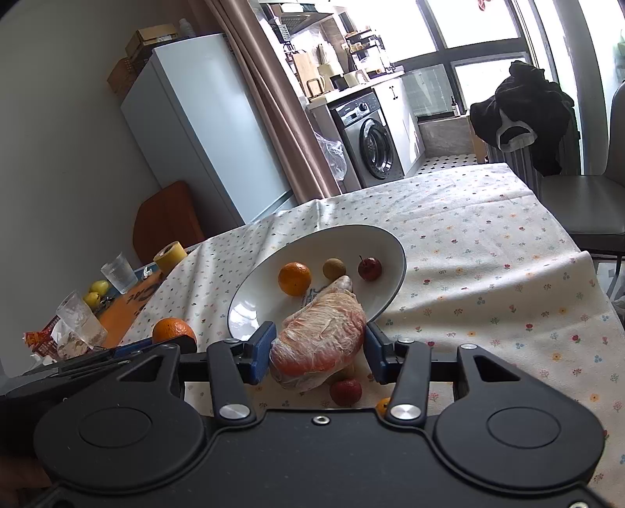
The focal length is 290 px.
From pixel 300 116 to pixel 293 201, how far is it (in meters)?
0.413

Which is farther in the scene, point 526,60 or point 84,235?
point 526,60

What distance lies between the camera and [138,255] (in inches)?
48.67

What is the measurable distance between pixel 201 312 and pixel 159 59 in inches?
39.41

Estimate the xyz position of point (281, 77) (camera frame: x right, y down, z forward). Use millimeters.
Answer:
(-181, -838, 1153)

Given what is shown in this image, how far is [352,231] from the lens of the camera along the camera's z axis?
1.186 ft

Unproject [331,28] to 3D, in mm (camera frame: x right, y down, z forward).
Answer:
(102, -2234, 2185)

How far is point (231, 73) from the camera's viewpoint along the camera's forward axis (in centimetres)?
103.5

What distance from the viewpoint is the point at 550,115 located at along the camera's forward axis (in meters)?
0.691

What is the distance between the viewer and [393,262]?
29.1 cm

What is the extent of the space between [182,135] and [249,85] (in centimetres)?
38.0

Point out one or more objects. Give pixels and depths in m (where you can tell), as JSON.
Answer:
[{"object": "yellow tape roll", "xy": [170, 256], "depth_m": 0.616}, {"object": "small orange fruit", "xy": [384, 406]}, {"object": "red lychee-like fruit", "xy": [346, 392], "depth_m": 0.197}]

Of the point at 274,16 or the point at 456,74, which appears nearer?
the point at 274,16

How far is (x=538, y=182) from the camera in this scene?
0.910 m

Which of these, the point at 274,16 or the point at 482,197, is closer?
the point at 482,197

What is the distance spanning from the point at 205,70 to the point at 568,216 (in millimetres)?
1415

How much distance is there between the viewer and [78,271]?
3.251 feet

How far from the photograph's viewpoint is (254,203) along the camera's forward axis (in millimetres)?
1178
